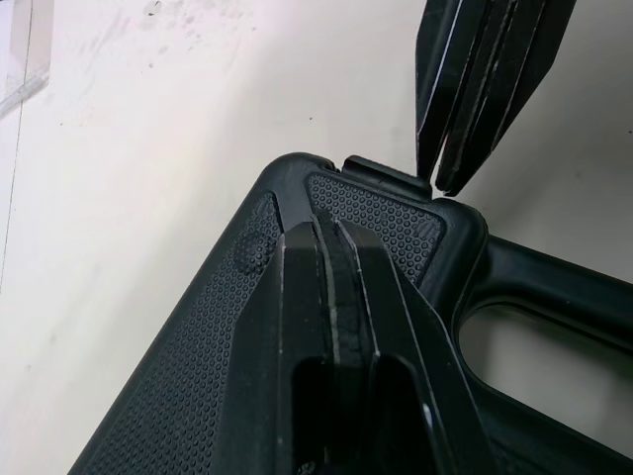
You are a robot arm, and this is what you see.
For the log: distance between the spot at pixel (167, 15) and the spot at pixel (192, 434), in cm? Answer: 37.5 cm
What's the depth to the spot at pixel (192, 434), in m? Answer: 0.091 m
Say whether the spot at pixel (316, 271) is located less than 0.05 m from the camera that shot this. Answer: no
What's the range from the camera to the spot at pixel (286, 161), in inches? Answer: 4.9 in
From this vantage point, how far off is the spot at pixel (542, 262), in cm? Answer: 10.1 cm
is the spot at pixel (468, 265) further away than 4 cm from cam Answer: yes
